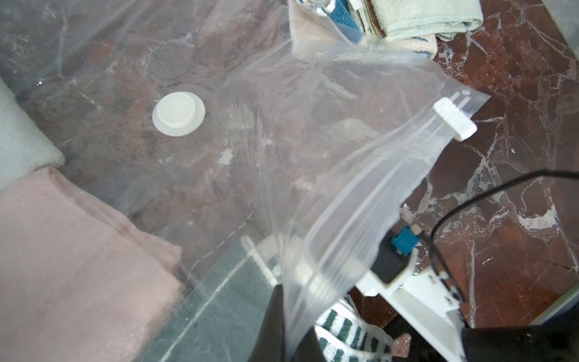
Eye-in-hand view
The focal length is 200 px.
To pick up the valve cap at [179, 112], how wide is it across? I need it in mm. 59 mm
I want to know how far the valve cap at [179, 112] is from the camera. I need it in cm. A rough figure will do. Approximately 24 cm.
